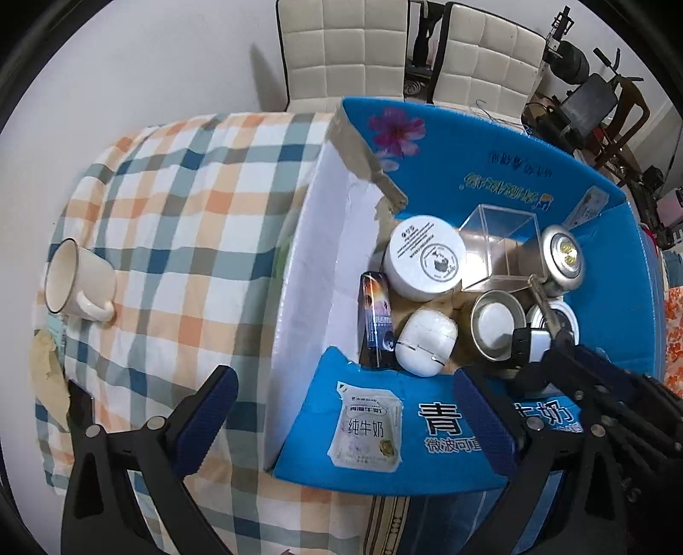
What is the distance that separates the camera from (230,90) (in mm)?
602

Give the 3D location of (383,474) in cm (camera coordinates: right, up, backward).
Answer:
(2.1, -9.5, -10.9)

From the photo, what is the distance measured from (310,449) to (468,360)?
16.6 cm

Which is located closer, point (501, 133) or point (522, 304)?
point (501, 133)

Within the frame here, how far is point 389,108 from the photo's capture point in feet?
0.54

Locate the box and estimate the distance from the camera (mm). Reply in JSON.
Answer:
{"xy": [483, 171], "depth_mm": 195}

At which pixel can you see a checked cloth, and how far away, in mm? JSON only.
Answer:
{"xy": [179, 214], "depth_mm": 262}

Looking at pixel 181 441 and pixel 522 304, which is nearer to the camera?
pixel 181 441

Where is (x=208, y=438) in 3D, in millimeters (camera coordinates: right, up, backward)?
(-51, -55, -76)

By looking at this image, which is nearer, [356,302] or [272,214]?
[356,302]

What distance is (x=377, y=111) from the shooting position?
168mm

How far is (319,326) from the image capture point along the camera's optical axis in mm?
181

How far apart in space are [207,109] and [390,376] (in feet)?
2.65

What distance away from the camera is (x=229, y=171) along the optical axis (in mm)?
275

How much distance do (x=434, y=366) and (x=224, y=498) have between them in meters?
0.25

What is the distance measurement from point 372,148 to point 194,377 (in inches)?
10.68

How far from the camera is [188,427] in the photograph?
0.217ft

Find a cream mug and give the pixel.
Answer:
[77, 282]

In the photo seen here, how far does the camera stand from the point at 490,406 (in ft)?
0.25

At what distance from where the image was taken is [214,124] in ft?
0.97
